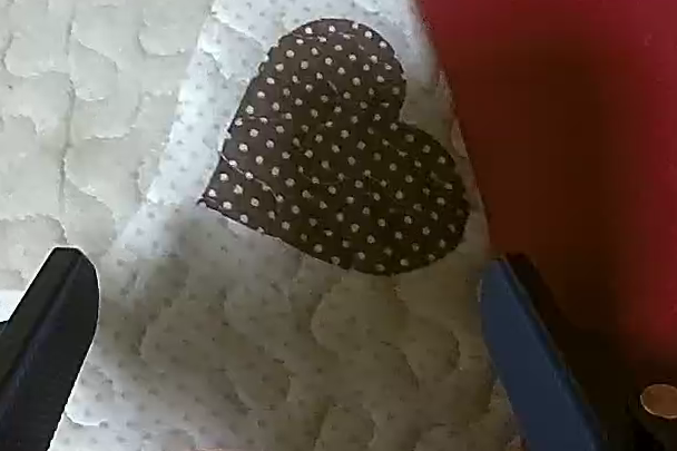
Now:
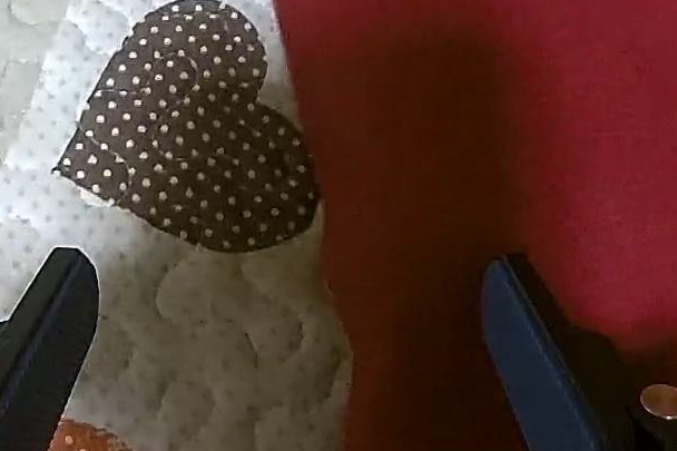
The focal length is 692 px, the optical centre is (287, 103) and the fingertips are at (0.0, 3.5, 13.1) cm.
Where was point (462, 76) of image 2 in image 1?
[602, 78]
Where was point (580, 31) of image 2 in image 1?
out of view
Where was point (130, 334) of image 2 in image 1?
[287, 363]
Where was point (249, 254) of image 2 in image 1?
[403, 275]
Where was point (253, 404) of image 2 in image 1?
[414, 426]
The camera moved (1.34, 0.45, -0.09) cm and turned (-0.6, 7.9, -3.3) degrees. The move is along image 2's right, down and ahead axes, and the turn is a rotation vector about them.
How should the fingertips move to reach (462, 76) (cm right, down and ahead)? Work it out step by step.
In image 1: (602, 78)
Lens distortion: too large to triangulate
Estimated depth ≈ 15.5 cm
Right of the camera = (x - centre x) × depth / focal length = (462 - 287) × 15.5 / 692 = 3.9 cm
Down from the camera = (y - centre y) × depth / focal length = (76 - 103) × 15.5 / 692 = -0.6 cm
From the fingertips = (right, down, depth) - fingertips = (3.9, -0.6, 15.5) - (0.0, 3.5, 13.1) = (3.9, -4.1, 2.4) cm
Would closing now pinch that exact spot? no
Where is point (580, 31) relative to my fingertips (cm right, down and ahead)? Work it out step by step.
In image 1: out of view, so can't triangulate
Estimated depth ≈ 15.6 cm
Right of the camera ≈ 7.1 cm
Down from the camera ≈ -1.7 cm
From the fingertips = (right, down, depth) - fingertips = (7.1, -1.7, 15.6) - (0.0, 3.5, 13.1) = (7.1, -5.2, 2.5) cm
Would closing now pinch that exact spot? no
